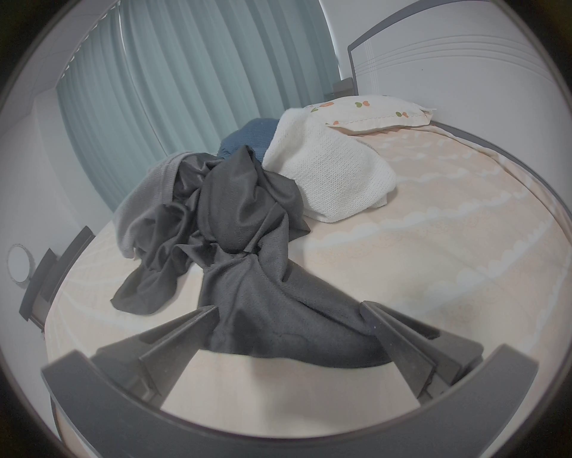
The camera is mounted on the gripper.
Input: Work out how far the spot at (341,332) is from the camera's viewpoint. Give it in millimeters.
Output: It's roughly 77 mm from the lens.
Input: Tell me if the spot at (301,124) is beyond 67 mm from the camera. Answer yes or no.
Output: yes
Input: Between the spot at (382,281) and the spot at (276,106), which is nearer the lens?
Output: The spot at (382,281), by the look of it.
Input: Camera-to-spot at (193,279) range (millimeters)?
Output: It's about 148 mm away.
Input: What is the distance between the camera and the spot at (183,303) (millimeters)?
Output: 127 mm from the camera.
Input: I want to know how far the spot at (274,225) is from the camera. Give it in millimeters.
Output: Estimated at 122 mm.
